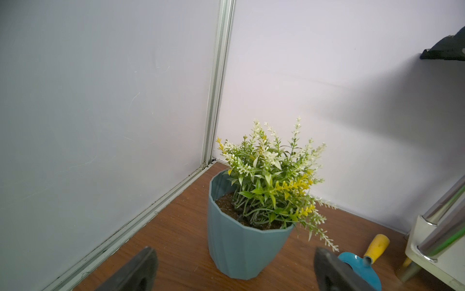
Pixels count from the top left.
[request] which way to nudge the arm for the plant, left or right
[reply] right
[request] which way to nudge the arm for the trowel, left or right
[reply] right
[request] The trowel: how far above or below the gripper axis, as the wrist camera sees it (centimeters)?
[reply] down: 21.1cm
[request] What advance is still needed to bring the fingertips level with the trowel (centimeters)?
[reply] around 11.5cm
[request] Advance the TCP 16cm along its approach direction: would it remain short of the plant? True or false?
[reply] false
